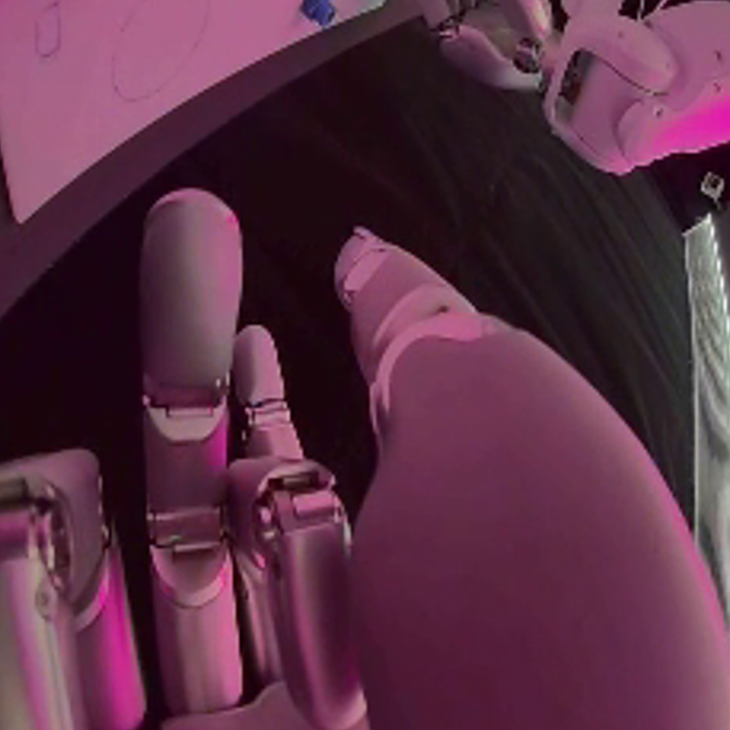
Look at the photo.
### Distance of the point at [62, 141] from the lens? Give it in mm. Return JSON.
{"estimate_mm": 178}

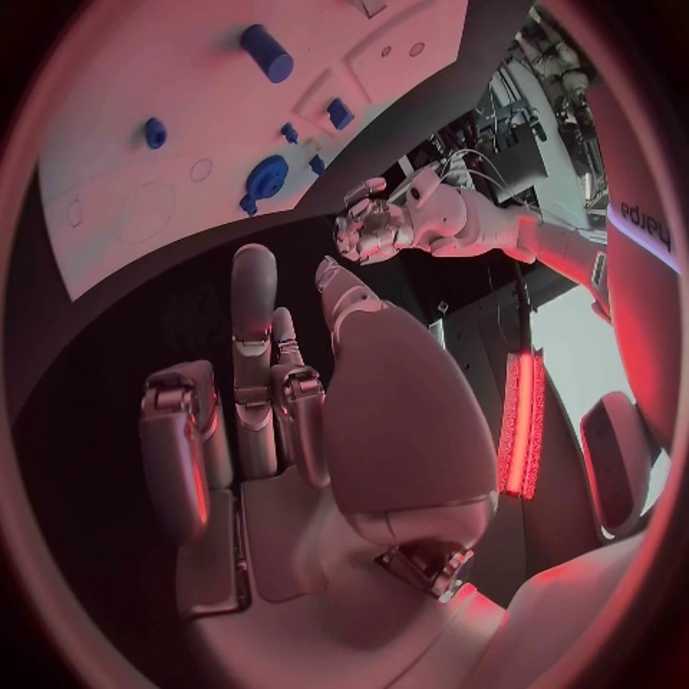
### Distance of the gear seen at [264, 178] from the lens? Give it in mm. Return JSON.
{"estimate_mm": 207}

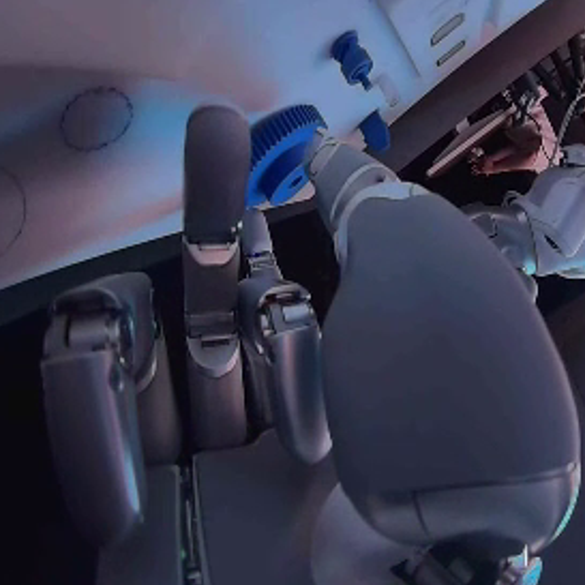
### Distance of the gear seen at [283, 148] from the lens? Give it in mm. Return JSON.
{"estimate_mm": 142}

